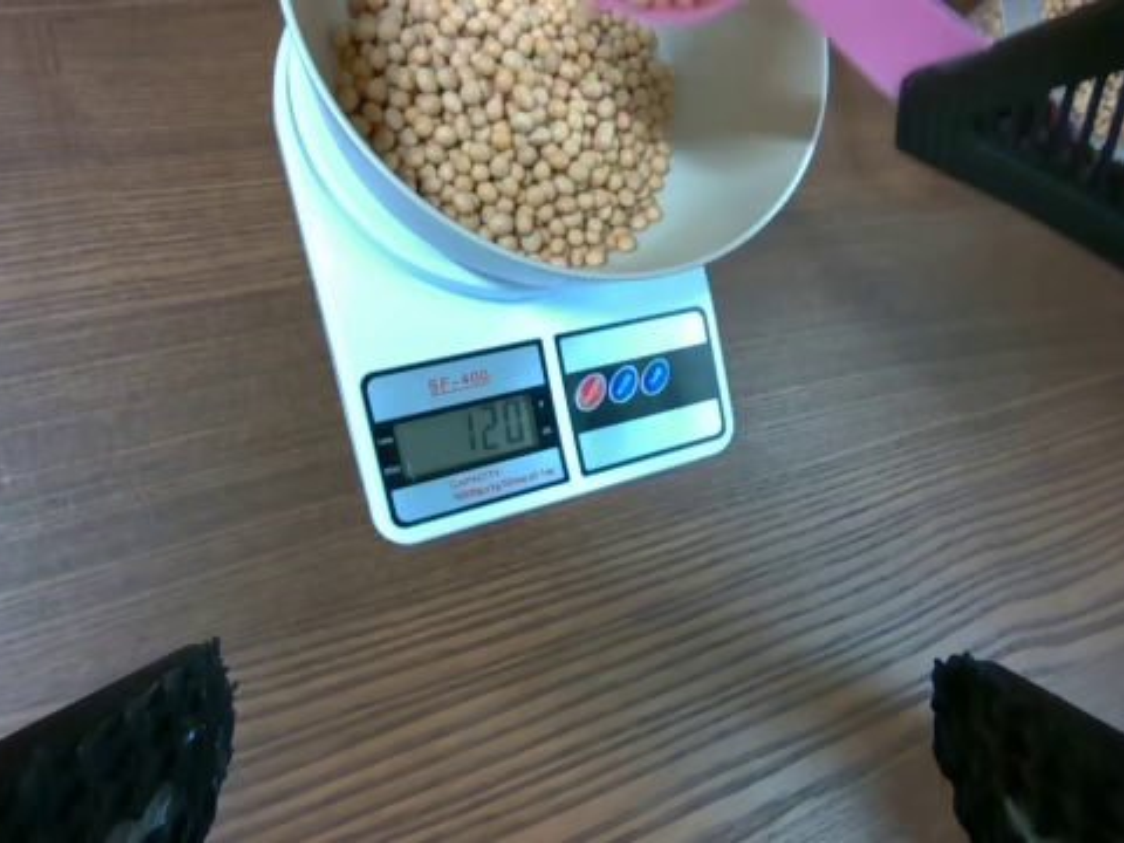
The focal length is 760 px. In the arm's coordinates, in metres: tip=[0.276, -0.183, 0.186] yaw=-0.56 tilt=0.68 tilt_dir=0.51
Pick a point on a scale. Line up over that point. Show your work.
Scale: pixel (535, 394)
Spot straight below the gripper: (402, 579)
Error right in the image ≈ 0.043 m
Error up in the image ≈ 0.068 m
Image right, in the arm's axes = (cos(yaw), sin(yaw)) = (cos(-0.56), sin(-0.56)) = (0.847, -0.531)
Image up, in the arm's axes = (-sin(yaw), cos(yaw)) = (0.531, 0.847)
Move = error right × image right + error up × image up = 0.043 × (0.847, -0.531) + 0.068 × (0.531, 0.847) = (0.073, 0.035) m
Target = tip + move = (0.276, -0.183) + (0.073, 0.035) = (0.349, -0.148) m
Length of the move = √(0.073² + 0.035²) = 0.081 m
Lined up before the move (within 0.02 m)? 0.081 ≥ 0.02, so no
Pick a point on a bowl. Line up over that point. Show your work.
Bowl: pixel (748, 59)
Spot straight below the gripper: (402, 579)
Error right in the image ≈ 0.103 m
Error up in the image ≈ 0.185 m
Image right, in the arm's axes = (cos(yaw), sin(yaw)) = (cos(-0.56), sin(-0.56)) = (0.847, -0.531)
Image up, in the arm's axes = (-sin(yaw), cos(yaw)) = (0.531, 0.847)
Move = error right × image right + error up × image up = 0.103 × (0.847, -0.531) + 0.185 × (0.531, 0.847) = (0.185, 0.102) m
Target = tip + move = (0.276, -0.183) + (0.185, 0.102) = (0.461, -0.081) m
Length of the move = √(0.185² + 0.102²) = 0.211 m
Lined up before the move (within 0.02 m)? 0.211 ≥ 0.02, so no
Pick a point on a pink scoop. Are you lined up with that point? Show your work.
Pink scoop: pixel (893, 36)
Spot straight below the gripper: (402, 579)
Error right in the image ≈ 0.082 m
Error up in the image ≈ 0.129 m
Image right, in the arm's axes = (cos(yaw), sin(yaw)) = (cos(-0.56), sin(-0.56)) = (0.847, -0.531)
Image up, in the arm's axes = (-sin(yaw), cos(yaw)) = (0.531, 0.847)
Move = error right × image right + error up × image up = 0.082 × (0.847, -0.531) + 0.129 × (0.531, 0.847) = (0.138, 0.066) m
Target = tip + move = (0.276, -0.183) + (0.138, 0.066) = (0.414, -0.117) m
Length of the move = √(0.138² + 0.066²) = 0.153 m
Lined up (within 0.02 m)? 0.153 ≥ 0.02, so no
